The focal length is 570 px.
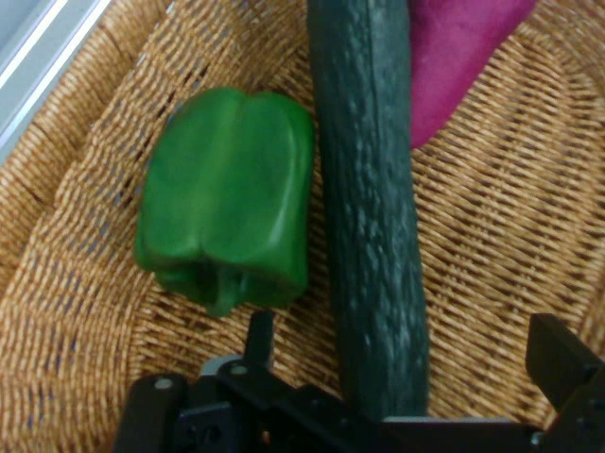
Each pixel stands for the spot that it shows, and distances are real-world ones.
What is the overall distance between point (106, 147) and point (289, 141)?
85mm

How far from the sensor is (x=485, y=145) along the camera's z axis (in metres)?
0.258

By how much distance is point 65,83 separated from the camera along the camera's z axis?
217 mm

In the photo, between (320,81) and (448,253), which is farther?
(448,253)

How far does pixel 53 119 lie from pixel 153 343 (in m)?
0.101

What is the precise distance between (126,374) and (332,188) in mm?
123

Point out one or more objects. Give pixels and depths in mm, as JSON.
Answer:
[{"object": "cucumber", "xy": [371, 198], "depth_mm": 195}]

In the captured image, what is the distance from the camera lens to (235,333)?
24.9 cm

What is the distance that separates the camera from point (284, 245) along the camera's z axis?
7.90 inches

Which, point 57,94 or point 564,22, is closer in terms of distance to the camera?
point 57,94

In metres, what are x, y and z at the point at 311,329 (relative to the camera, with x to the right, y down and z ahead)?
(0.004, 0.045, 0.246)

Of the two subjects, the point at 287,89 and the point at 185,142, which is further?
the point at 287,89

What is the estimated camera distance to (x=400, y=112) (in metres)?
0.198

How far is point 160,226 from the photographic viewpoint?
20.4 cm

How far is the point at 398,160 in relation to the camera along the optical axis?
0.197 metres

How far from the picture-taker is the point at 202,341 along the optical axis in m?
0.248

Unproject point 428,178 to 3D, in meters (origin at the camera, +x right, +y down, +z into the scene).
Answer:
(0.056, -0.021, 0.254)
